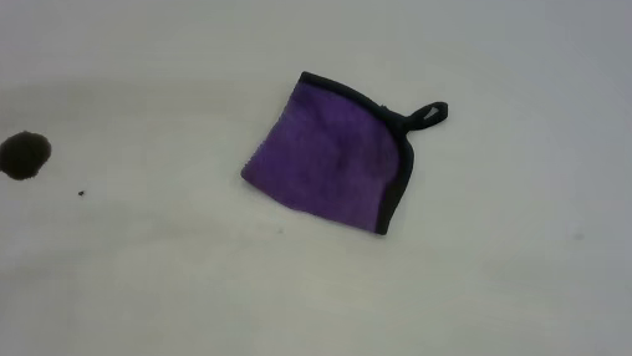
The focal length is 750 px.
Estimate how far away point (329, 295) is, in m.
0.534
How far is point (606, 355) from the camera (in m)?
0.517
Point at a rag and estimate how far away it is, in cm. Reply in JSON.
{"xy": [331, 167], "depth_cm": 58.3}
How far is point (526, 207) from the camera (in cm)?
57.7
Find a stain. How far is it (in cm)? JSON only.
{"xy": [21, 154], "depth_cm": 58.9}
